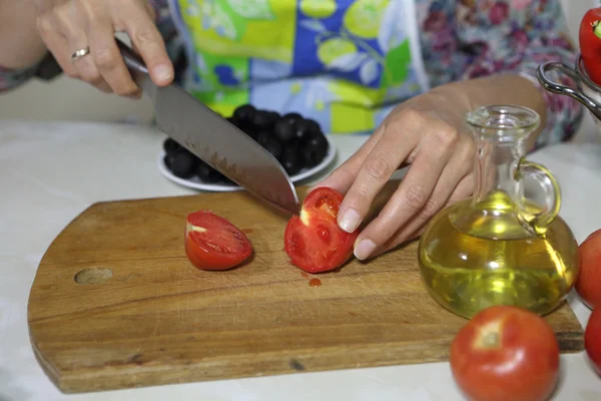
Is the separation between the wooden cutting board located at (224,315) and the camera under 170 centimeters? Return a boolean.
true
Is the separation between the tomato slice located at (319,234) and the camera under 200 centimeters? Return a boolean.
true
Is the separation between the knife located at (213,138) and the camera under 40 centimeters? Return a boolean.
false
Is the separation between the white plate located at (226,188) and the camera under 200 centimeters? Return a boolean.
true
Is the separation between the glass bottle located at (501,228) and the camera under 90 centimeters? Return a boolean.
true
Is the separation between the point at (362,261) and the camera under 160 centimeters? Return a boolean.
true
